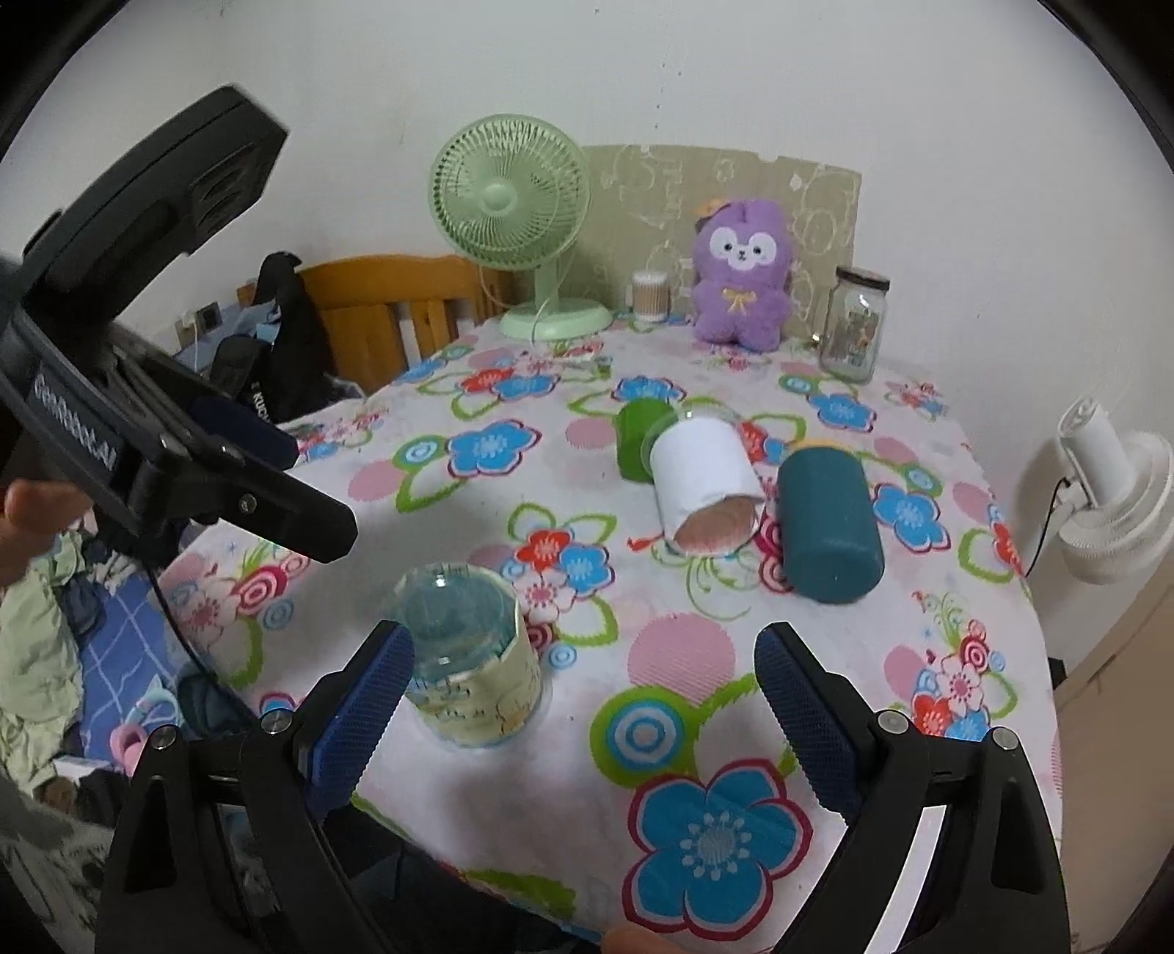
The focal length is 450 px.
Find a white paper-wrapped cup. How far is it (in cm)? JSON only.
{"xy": [706, 485], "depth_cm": 25.2}
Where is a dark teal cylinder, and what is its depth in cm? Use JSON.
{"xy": [833, 558], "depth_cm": 22.3}
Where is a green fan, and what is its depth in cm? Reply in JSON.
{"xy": [511, 180], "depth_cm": 43.5}
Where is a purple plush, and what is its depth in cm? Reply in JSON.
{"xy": [743, 253], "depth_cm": 50.5}
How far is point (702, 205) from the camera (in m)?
0.549
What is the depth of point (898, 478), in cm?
33.9
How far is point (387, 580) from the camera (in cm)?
28.1
